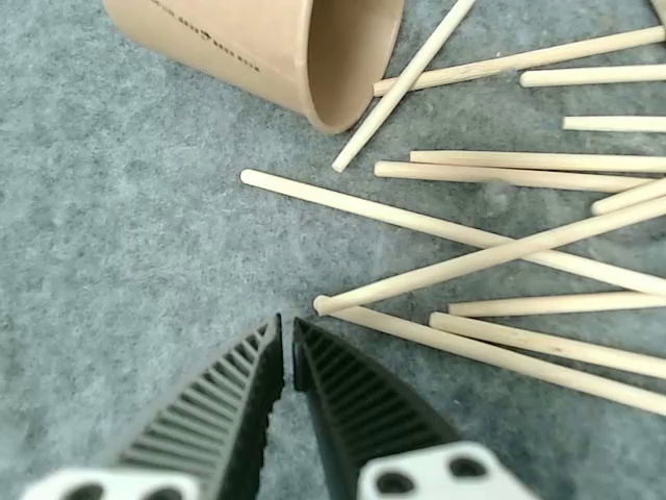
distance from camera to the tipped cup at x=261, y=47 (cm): 12.0
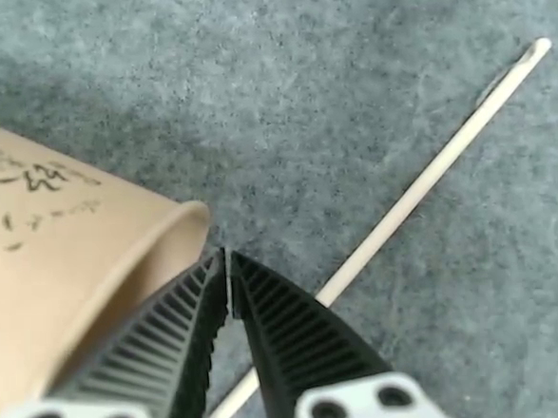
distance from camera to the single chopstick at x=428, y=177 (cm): 15.8
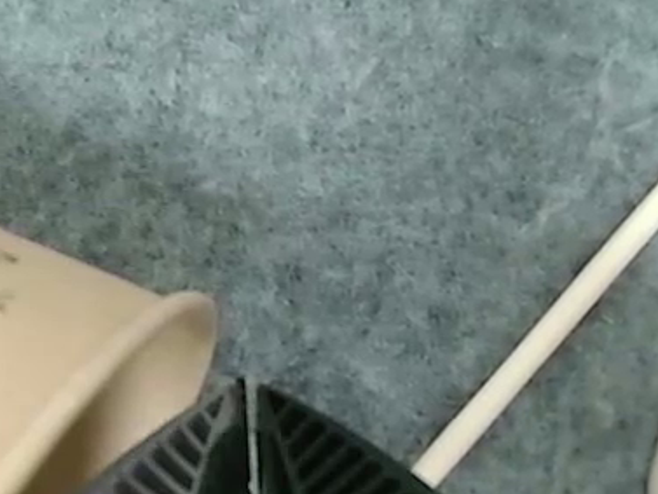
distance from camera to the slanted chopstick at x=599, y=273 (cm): 15.6
